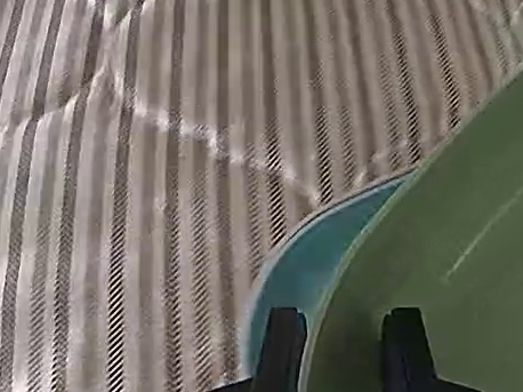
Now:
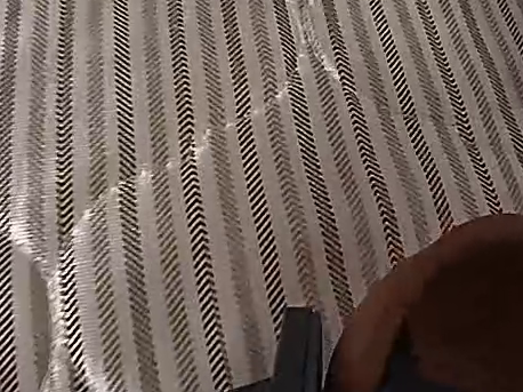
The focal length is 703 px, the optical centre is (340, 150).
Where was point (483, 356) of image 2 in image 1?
out of view
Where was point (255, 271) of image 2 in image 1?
out of view
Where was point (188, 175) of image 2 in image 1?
out of view
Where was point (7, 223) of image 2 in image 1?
out of view
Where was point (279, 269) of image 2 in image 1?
out of view
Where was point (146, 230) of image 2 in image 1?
out of view
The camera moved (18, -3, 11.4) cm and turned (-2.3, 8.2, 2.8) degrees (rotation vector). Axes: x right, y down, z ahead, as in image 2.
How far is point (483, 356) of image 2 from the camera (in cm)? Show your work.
Match in image 1: out of view, so can't triangulate
Depth ≈ 13.7 cm
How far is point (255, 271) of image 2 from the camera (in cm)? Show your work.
Match in image 1: out of view, so can't triangulate
Depth ≈ 16.5 cm
